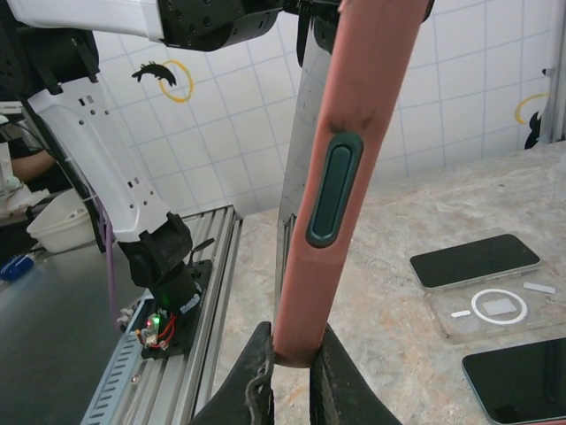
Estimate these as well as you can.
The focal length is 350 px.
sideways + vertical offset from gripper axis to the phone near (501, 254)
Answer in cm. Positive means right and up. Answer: (27.5, -17.2)
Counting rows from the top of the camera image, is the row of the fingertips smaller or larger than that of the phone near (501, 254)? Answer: larger
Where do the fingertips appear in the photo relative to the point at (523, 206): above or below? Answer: below
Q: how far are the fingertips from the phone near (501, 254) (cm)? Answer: 45.0
